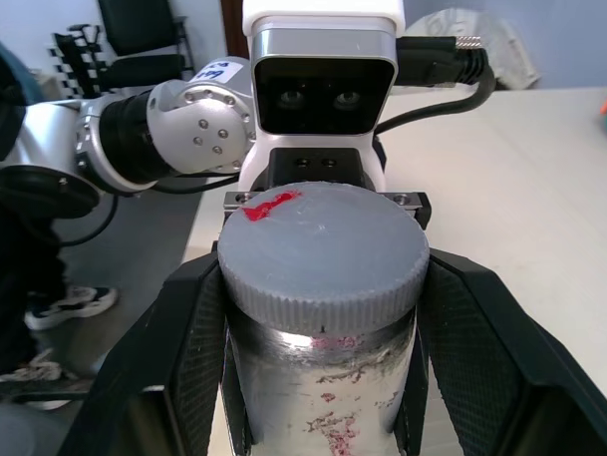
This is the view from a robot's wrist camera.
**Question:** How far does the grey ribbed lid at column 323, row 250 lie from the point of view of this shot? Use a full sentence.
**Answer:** The estimated depth of the grey ribbed lid at column 323, row 250 from the camera is 0.084 m.

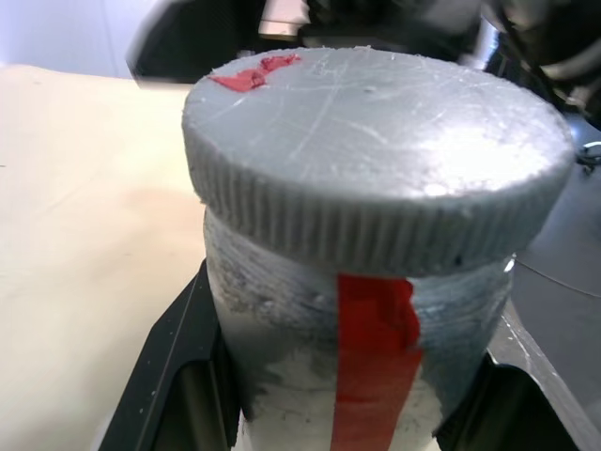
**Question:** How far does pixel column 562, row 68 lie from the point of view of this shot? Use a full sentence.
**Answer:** The estimated depth of pixel column 562, row 68 from the camera is 0.240 m.

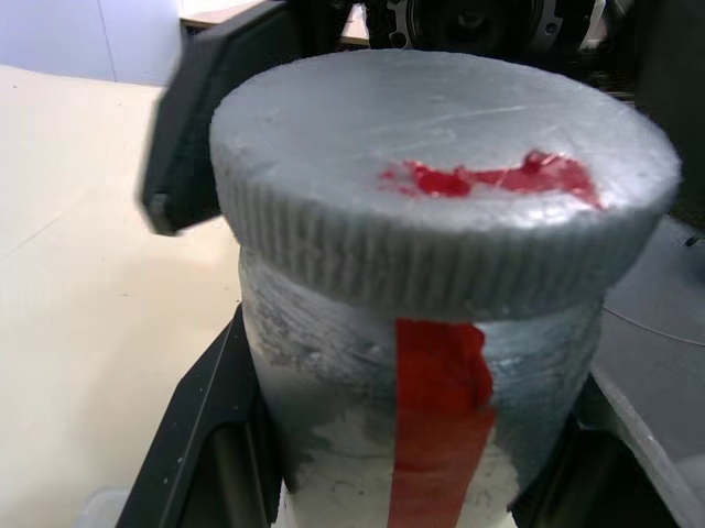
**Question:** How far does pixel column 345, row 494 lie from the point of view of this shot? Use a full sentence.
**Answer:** The estimated depth of pixel column 345, row 494 from the camera is 0.061 m.

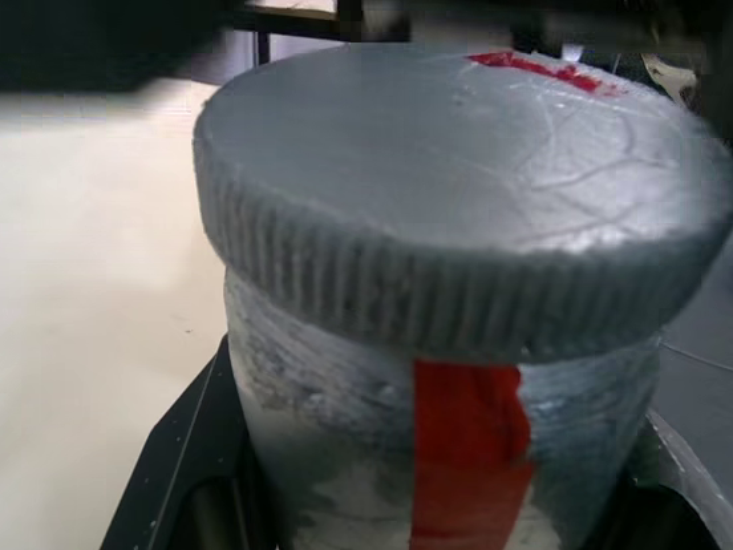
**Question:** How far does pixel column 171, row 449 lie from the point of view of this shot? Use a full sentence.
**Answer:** The estimated depth of pixel column 171, row 449 from the camera is 0.061 m.

